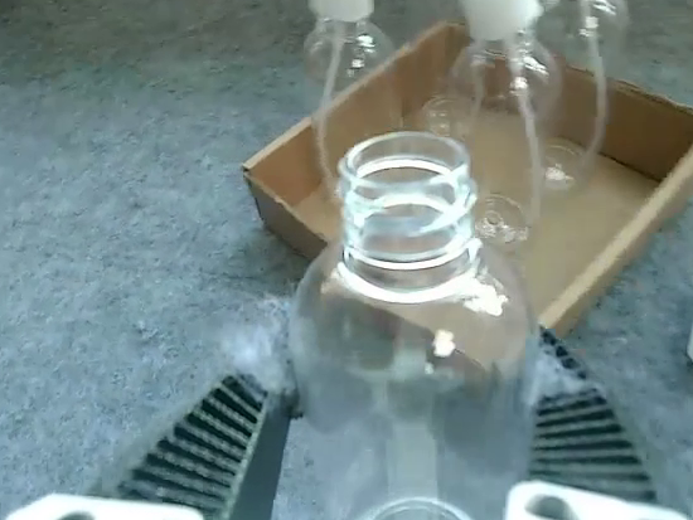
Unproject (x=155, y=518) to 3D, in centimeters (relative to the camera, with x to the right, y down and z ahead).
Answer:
(-2.5, 3.4, 7.4)

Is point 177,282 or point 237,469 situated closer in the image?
point 237,469

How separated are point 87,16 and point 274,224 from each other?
309 mm

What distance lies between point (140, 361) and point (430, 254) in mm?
199

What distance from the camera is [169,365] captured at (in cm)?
25.5

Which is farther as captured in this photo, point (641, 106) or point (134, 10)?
point (134, 10)

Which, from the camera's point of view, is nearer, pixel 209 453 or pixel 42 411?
pixel 209 453

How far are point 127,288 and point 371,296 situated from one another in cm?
21.6

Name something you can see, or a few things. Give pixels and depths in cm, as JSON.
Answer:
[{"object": "capless bottle", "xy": [406, 321], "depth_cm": 10.0}]

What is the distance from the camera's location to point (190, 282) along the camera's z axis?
282mm

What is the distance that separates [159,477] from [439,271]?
0.185 ft

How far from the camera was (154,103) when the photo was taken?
376 mm

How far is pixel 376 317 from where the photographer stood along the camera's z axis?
0.334 feet

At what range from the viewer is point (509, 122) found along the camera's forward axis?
21.8cm

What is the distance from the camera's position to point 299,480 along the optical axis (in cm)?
21.8

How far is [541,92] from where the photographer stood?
21.3 cm

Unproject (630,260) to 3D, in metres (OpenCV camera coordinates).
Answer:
(0.123, 0.000, 0.253)

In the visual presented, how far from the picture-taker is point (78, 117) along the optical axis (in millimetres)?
378
